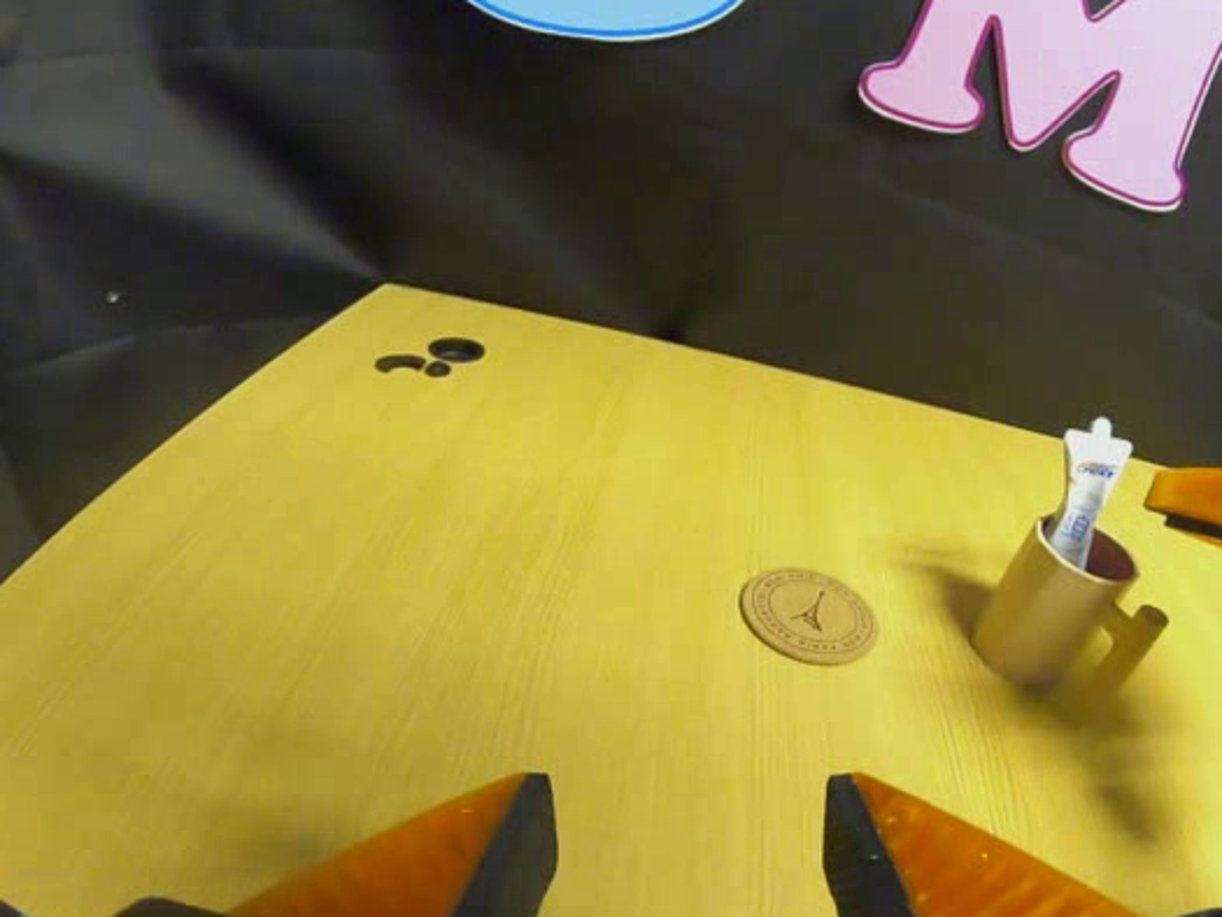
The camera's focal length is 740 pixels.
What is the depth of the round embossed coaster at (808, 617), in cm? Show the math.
True size: about 9.2 cm
Edges: (743, 588), (872, 643)
Size in the image = sqrt((872 - 743)^2 + (643 - 588)^2) = 140 px
Distance from the camera = focal length * true size / size in the image = 740 * 9.2 / 140 = 48.6 cm
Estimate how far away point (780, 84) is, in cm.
59.0
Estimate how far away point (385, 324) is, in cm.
68.6
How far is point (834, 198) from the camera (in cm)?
66.0
